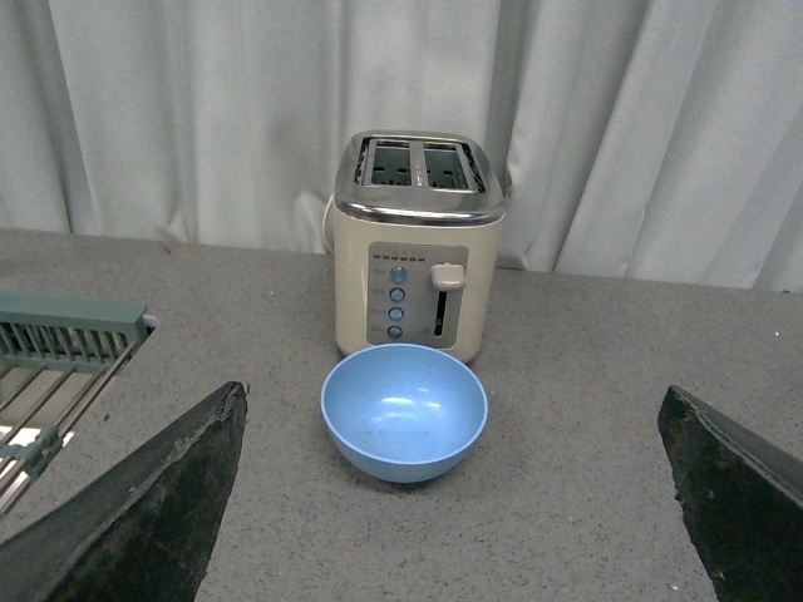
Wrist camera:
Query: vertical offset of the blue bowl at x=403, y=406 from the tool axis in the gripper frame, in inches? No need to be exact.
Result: Down: 10 in.
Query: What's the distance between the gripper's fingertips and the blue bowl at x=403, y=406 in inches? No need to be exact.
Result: 15 in.
